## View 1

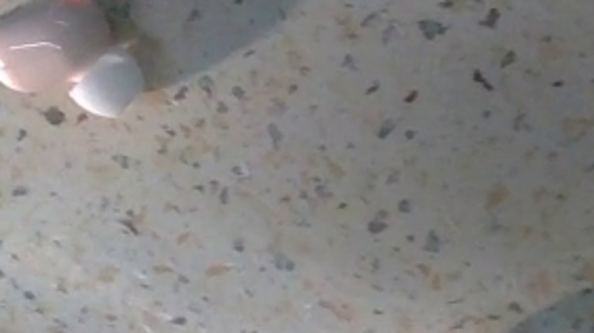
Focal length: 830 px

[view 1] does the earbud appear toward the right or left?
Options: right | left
left
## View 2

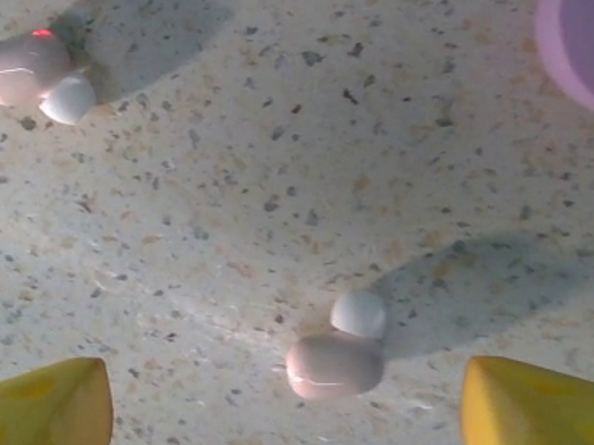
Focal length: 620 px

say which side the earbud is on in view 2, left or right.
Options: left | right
left
